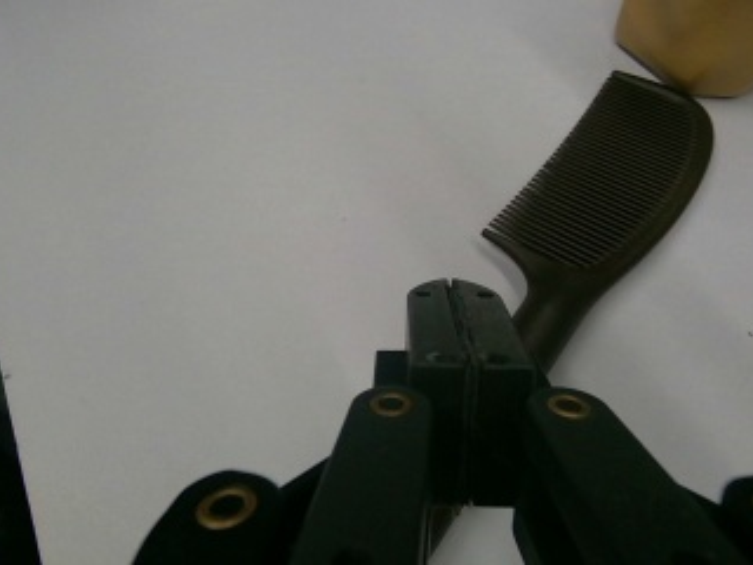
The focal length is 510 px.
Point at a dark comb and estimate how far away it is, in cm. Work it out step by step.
Position in the image: (608, 194)
Edge pixels: (540, 169), (644, 254)
Size in the image = √((644 − 540)² + (254 − 169)²) = 134 px
True size ≈ 4.9 cm
Depth = focal length × true size ÷ size in the image = 510 × 4.9 ÷ 134 = 18.6 cm
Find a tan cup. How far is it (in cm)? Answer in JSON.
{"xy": [714, 45], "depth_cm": 18.9}
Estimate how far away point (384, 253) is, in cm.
18.9
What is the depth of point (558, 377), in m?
0.164
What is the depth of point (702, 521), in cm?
5.0
